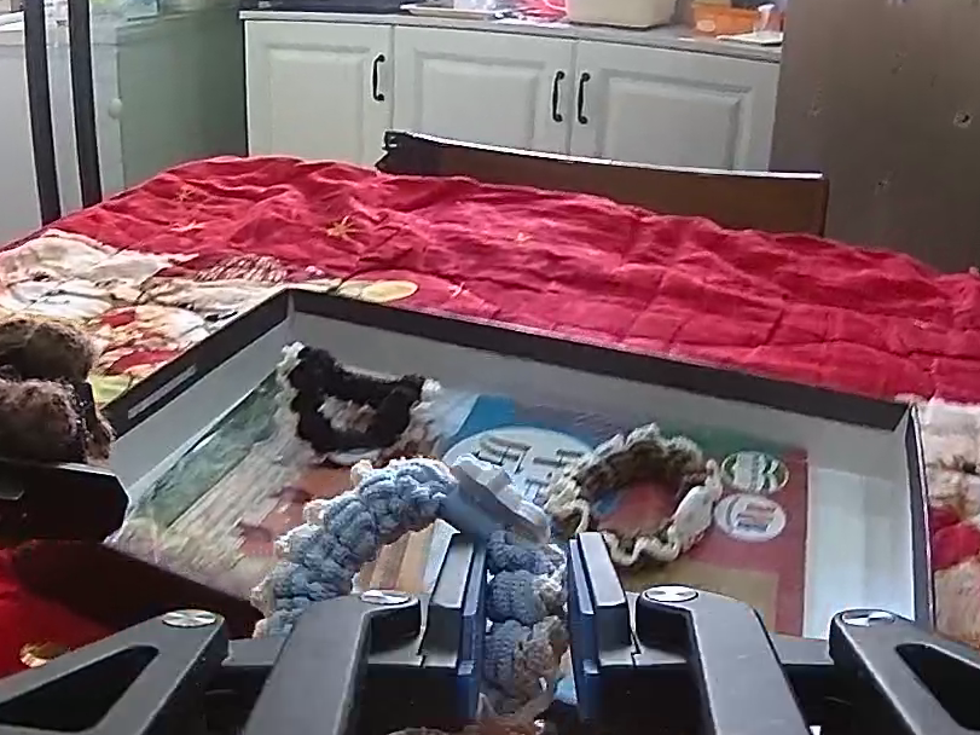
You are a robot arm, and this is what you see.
Input: Between the black scrunchie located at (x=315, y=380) and the image centre, which has the smaller pixel x-coordinate, the centre or the object?
Output: The object
Input: If the hand sits mid-frame, which side of it, left or right, has less room to spare because of the black scrunchie?
Output: Left
